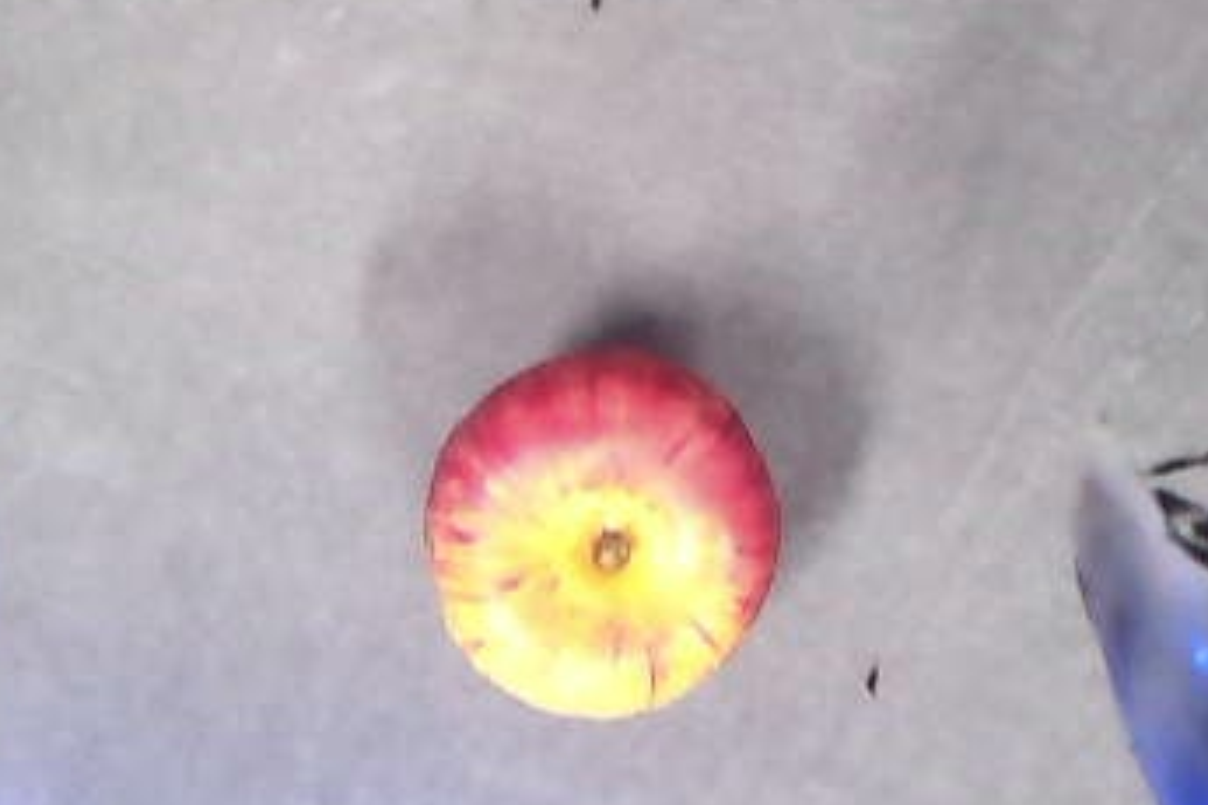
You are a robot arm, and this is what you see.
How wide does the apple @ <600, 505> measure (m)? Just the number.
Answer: 0.067
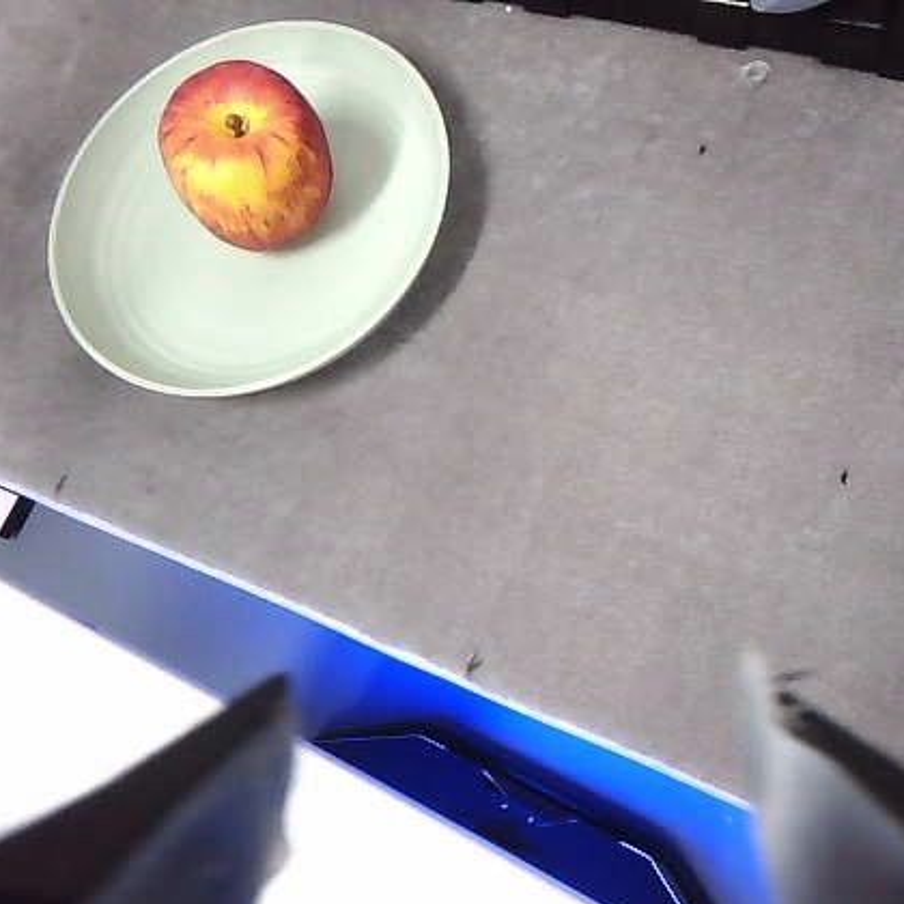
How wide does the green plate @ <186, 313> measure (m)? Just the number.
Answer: 0.196
